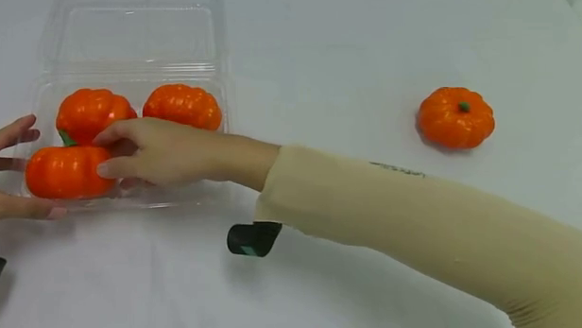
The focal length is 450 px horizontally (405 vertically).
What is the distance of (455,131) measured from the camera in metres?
0.55

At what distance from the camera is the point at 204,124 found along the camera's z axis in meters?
0.46

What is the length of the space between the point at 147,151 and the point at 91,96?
0.396 ft

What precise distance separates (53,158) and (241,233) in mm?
187

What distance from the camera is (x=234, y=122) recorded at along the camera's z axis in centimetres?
55.4

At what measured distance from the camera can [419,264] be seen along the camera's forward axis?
1.066 ft

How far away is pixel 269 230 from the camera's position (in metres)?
0.38

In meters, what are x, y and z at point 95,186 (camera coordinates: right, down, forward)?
(-0.180, 0.025, 0.410)

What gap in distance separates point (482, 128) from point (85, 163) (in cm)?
43.6

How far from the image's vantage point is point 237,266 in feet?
1.60

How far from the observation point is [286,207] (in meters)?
0.34

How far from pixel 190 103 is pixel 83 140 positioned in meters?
0.12

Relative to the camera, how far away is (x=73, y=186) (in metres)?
0.40

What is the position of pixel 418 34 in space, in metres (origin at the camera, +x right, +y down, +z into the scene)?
(0.185, -0.209, 0.660)

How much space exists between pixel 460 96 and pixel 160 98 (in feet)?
1.15

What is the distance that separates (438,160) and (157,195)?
1.107ft

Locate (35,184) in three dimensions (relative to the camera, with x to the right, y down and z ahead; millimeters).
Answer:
(-232, 22, 396)

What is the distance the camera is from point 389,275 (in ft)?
1.70
